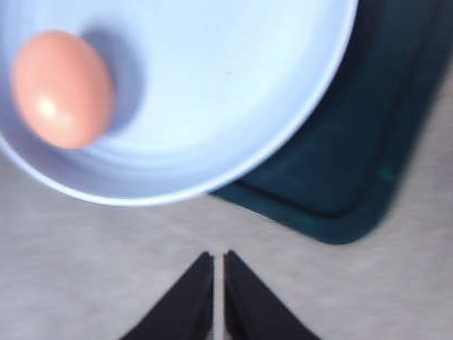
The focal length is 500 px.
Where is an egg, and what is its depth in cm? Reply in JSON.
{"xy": [62, 88], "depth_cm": 22.8}
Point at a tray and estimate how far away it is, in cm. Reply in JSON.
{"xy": [411, 93], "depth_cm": 21.9}
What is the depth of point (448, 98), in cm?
22.0
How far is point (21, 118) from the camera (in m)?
0.258
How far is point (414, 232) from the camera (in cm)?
21.9
